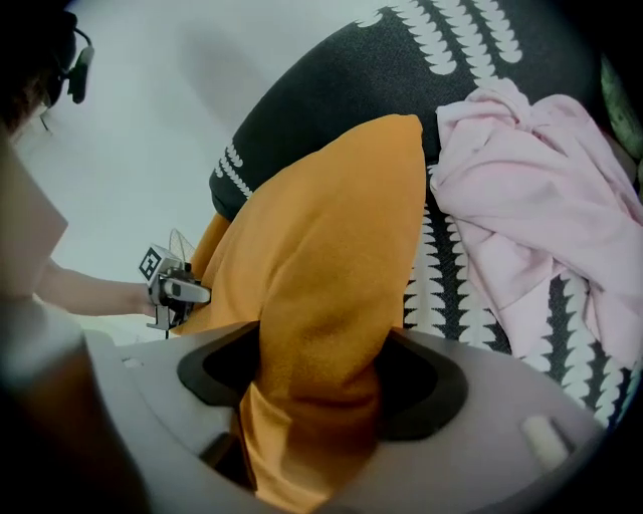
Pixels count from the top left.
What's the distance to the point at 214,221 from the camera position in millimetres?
633 mm
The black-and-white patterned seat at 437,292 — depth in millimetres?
170 mm
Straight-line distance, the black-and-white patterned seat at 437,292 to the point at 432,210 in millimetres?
147 mm
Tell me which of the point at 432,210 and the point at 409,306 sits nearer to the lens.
the point at 409,306
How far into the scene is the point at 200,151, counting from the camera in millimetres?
451 mm
